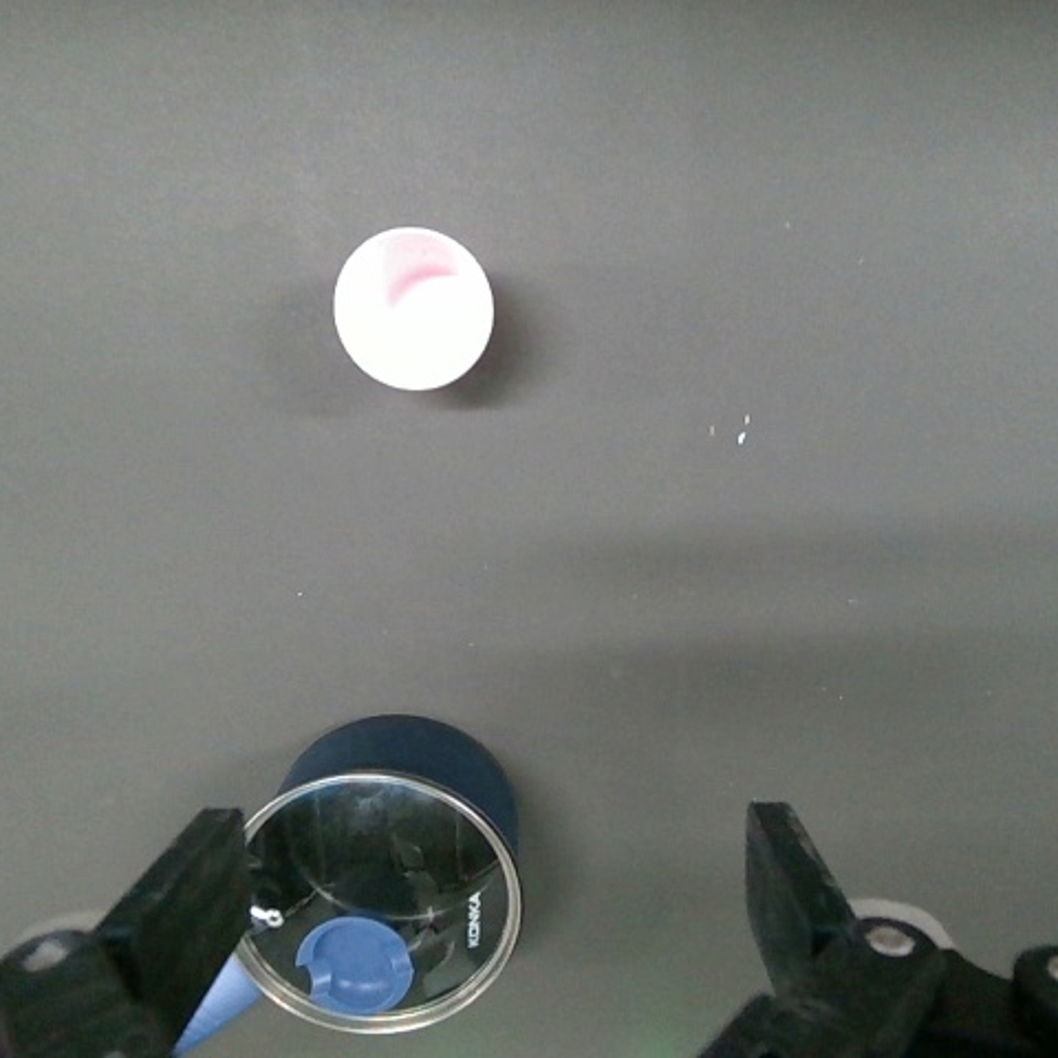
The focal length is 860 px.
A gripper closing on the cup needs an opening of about 0.077 m.
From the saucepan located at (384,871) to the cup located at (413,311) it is 0.327 m.
